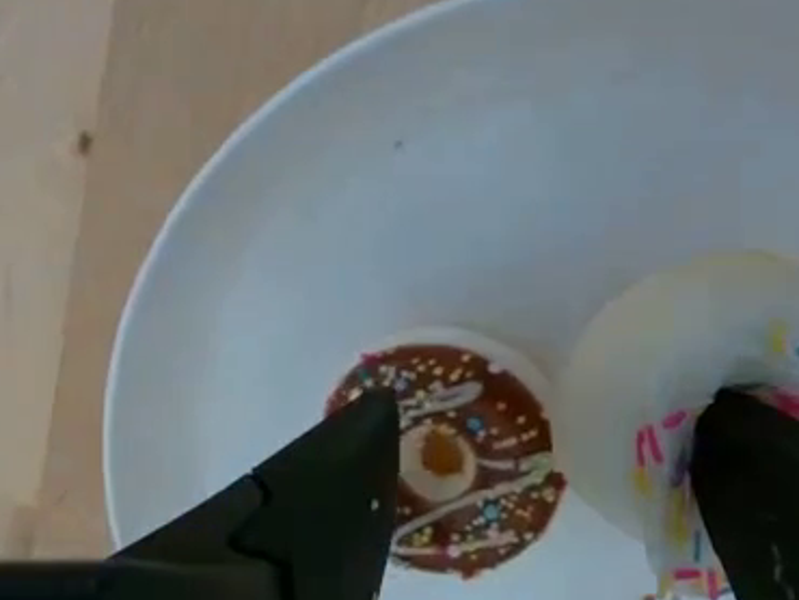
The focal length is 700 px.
Q1. Which edge should a side-to-side scan start from, left or right, if the small brown donut at column 439, row 458 is meant to come after the white sprinkled donut at column 750, row 352?
A1. right

Q2. After a quarter turn clockwise, is the small brown donut at column 439, row 458 below or above the white sprinkled donut at column 750, row 352?
A2. above

